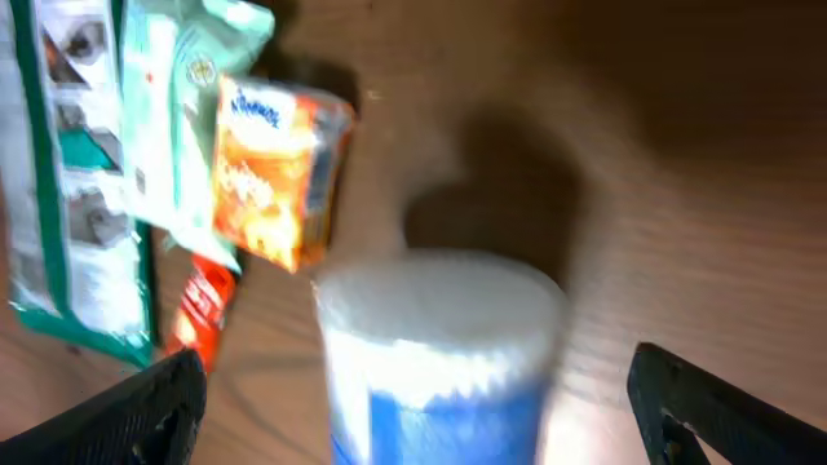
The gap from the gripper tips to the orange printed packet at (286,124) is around 0.115 metres.
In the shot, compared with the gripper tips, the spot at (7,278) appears higher.
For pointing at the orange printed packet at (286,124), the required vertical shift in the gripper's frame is up.
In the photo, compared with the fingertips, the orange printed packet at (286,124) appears higher.
